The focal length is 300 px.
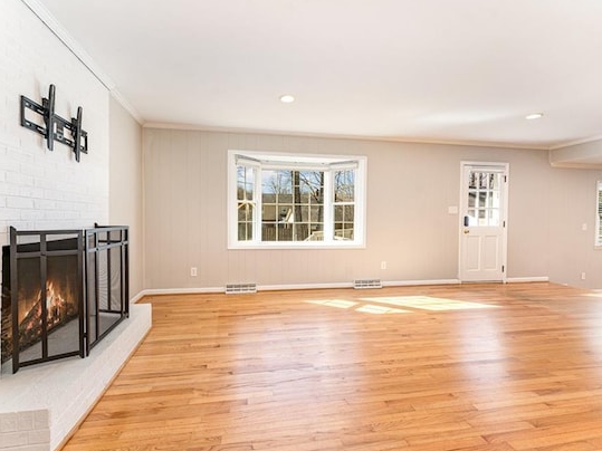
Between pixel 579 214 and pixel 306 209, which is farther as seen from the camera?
pixel 579 214

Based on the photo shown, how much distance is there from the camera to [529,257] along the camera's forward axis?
216 inches

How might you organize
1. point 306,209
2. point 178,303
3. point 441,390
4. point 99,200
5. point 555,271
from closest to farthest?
point 441,390 < point 99,200 < point 178,303 < point 306,209 < point 555,271

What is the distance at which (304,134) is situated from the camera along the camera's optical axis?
14.6 feet

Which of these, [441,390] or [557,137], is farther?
[557,137]

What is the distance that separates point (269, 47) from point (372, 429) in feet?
8.21

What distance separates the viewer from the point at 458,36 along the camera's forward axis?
208 cm

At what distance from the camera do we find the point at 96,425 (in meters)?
1.49

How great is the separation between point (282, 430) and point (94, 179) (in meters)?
2.41

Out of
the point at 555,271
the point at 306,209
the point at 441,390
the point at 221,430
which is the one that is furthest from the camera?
the point at 555,271

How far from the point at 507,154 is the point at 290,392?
17.9 ft

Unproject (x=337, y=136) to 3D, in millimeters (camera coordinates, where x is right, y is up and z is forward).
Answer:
(548, 1367, 4592)

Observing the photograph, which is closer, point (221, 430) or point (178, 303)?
point (221, 430)

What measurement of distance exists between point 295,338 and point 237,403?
1.02 metres

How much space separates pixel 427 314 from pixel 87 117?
394cm

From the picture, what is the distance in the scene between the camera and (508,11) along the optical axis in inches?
72.3

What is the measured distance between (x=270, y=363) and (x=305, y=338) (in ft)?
1.80

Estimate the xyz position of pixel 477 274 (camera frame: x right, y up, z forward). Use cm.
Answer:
(296, -82, 524)

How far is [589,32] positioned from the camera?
2.08 metres

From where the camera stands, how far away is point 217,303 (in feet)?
12.3

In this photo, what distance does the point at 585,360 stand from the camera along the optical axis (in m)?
2.50

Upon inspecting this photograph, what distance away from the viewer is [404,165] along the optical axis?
4.91 metres

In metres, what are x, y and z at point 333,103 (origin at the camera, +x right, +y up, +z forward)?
(0.34, 1.35, 3.29)
